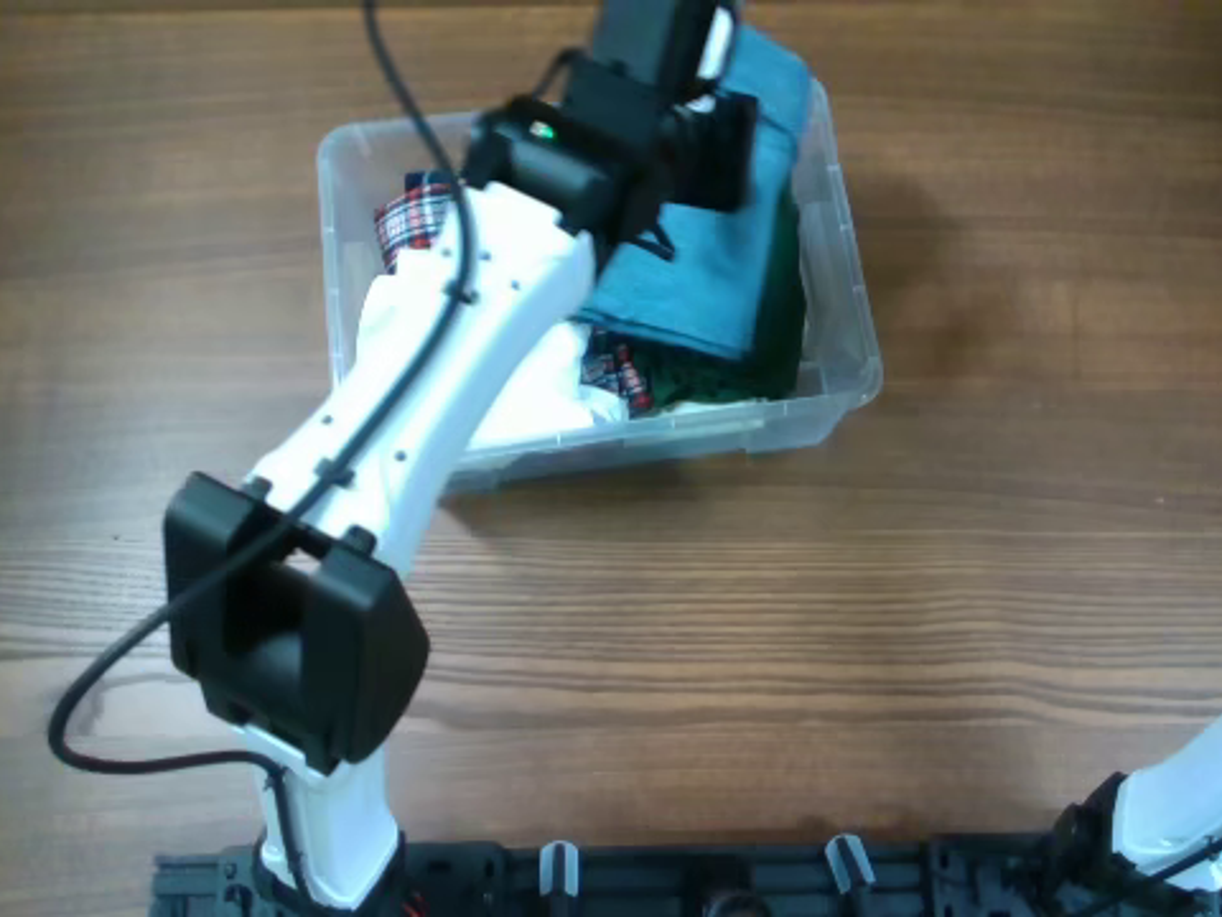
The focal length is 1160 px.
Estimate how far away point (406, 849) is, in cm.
70.4
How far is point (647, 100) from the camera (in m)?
0.56
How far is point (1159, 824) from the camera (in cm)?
63.9
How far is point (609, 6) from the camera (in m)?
0.55
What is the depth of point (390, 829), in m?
0.67
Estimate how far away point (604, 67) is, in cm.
56.1
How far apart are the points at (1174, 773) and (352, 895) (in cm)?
46.3
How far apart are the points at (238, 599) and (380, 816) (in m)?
0.22
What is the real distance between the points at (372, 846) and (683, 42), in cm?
46.5
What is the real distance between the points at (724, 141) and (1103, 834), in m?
0.47
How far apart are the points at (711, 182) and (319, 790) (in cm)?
39.9
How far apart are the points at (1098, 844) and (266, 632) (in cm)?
50.1
